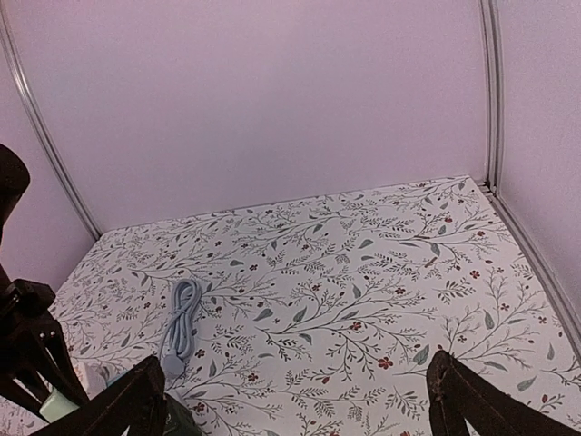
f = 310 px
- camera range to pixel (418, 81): 56 centimeters
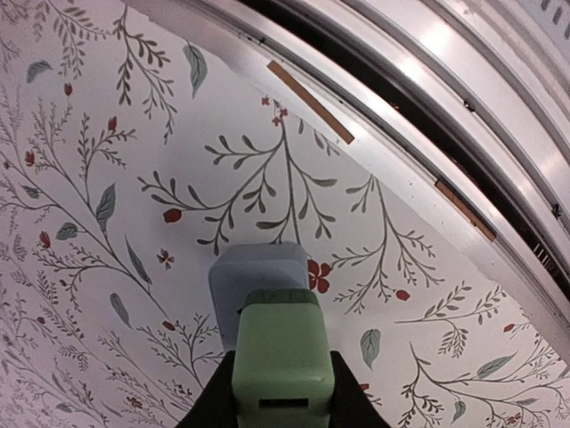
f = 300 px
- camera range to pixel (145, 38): 13 centimeters
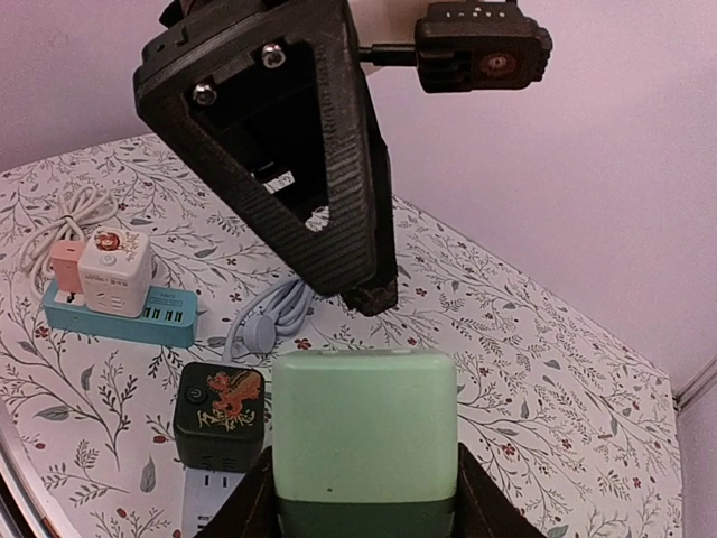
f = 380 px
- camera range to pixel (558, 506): 30 centimeters
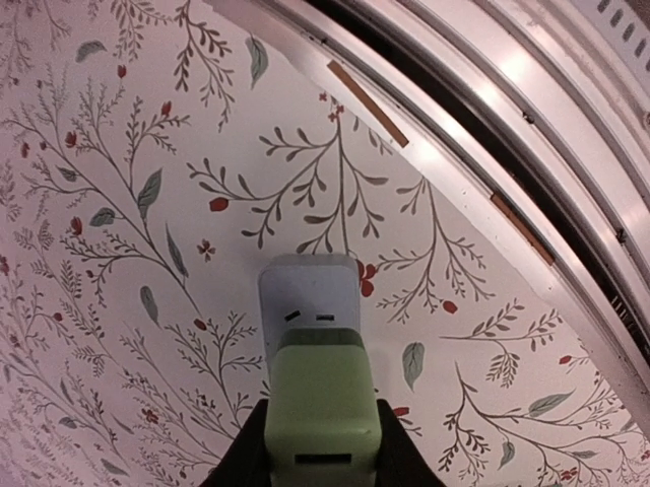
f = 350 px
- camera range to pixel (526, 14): 13 centimeters
